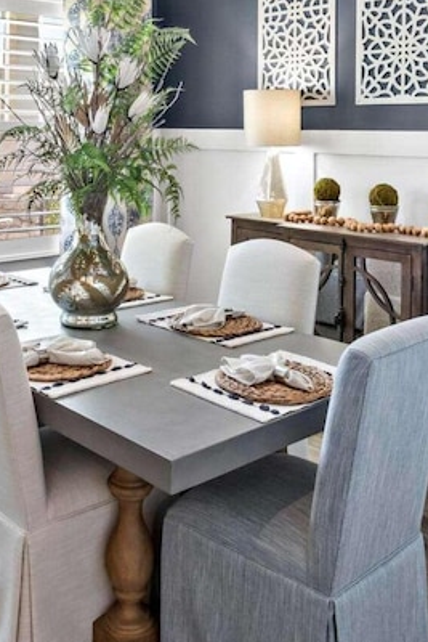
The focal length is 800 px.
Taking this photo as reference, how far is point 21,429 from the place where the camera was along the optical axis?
194cm

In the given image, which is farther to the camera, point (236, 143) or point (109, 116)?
point (236, 143)

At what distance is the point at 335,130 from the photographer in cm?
438

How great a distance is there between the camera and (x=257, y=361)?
85.3 inches

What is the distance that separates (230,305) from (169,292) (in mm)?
457

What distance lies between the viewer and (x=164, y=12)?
5303mm

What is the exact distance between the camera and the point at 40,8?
4620 mm

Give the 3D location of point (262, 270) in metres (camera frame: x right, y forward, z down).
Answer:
(0.17, 2.89, -0.19)

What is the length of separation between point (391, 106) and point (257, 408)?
2653 mm

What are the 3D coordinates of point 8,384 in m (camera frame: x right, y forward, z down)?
(-0.48, 1.88, 0.14)

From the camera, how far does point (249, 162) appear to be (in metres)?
4.92

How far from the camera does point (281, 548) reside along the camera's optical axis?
1.91 metres

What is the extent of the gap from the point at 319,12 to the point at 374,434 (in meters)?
3.26

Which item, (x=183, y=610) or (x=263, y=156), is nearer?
(x=183, y=610)

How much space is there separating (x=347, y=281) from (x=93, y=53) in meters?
1.99

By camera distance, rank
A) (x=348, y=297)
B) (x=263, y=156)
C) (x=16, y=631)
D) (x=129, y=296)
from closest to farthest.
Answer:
1. (x=16, y=631)
2. (x=129, y=296)
3. (x=348, y=297)
4. (x=263, y=156)

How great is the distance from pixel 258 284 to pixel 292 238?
4.12ft

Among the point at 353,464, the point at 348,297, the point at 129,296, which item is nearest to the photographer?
the point at 353,464

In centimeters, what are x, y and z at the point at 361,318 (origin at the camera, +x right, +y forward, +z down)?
(69, 395, -3)

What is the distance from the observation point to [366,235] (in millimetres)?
3794

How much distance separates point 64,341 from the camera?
237 centimetres

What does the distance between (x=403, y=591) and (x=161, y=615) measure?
602 mm
